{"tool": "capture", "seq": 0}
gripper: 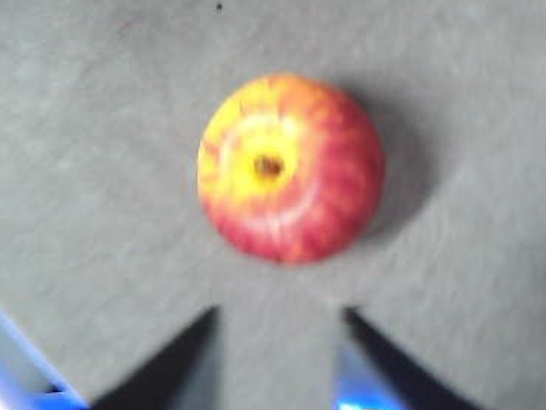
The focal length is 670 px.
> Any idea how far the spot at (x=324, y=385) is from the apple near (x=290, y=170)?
0.10 m
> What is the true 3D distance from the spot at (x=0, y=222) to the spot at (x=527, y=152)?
0.25 m
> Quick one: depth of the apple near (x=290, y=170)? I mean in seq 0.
0.25 m
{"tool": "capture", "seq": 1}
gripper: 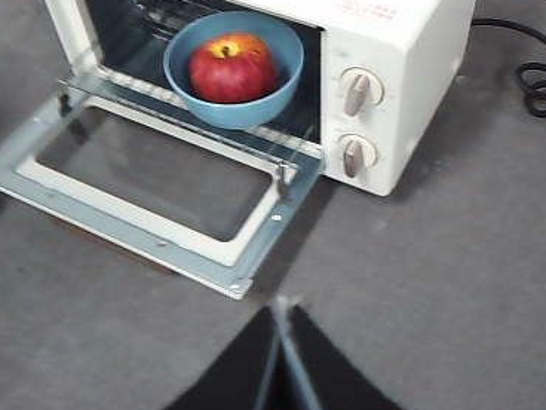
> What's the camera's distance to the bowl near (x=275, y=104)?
0.56 m
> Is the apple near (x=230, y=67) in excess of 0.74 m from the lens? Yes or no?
No
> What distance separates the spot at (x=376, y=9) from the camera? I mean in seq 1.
0.49 m
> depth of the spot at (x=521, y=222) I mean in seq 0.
0.28 m
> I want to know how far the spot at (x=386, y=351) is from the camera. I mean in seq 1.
0.55 m
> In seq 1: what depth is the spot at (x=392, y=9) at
0.49 m
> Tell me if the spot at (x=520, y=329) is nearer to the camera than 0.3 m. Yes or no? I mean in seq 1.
No
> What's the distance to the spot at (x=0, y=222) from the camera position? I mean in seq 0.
0.34 m
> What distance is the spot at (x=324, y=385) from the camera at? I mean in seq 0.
0.29 m
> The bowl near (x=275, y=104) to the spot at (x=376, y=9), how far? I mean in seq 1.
0.12 m
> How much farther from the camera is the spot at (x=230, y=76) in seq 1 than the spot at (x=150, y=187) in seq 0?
0.23 m
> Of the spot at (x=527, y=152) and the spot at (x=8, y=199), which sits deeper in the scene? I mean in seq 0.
The spot at (x=8, y=199)
